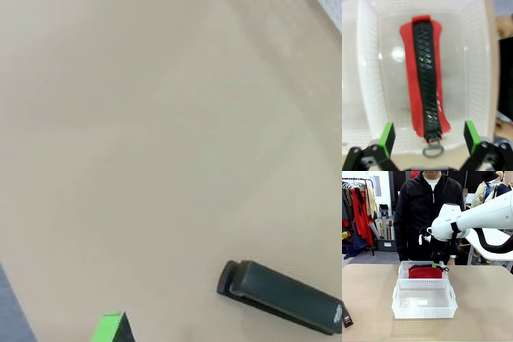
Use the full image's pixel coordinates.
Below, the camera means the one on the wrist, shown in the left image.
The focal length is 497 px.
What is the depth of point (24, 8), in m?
0.49
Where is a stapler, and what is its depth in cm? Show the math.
Pixel: (283, 297)
Endpoints: (277, 315), (292, 278)
Span in pixels = √((292 - 277)² + (315 - 278)²) = 40 px
Real span ≈ 3.4 cm
Distance = focal length · real span / span in pixels = 497 · 3.4 / 40 = 42.2 cm
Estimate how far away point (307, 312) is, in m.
0.42
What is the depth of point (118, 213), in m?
0.45
